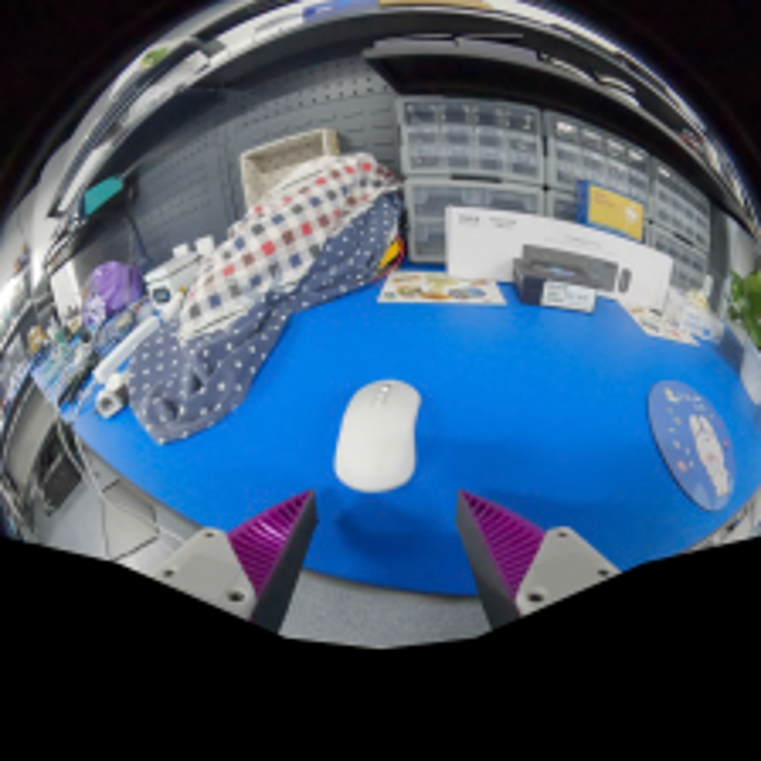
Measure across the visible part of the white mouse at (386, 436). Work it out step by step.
Actual span ≈ 5.5 cm
Opposite edges: (342, 433), (413, 439)
Apparent span = √((413 - 342)² + (439 - 433)²) = 71 px
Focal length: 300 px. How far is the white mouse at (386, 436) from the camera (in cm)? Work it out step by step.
Depth = focal length · actual span / apparent span = 300 · 5.5 / 71 = 23.2 cm
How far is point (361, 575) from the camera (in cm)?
16.4
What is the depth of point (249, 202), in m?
0.626
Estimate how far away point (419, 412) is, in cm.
27.7
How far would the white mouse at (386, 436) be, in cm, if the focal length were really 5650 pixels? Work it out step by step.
Depth = focal length · actual span / apparent span = 5650 · 5.5 / 71 = 437.7 cm
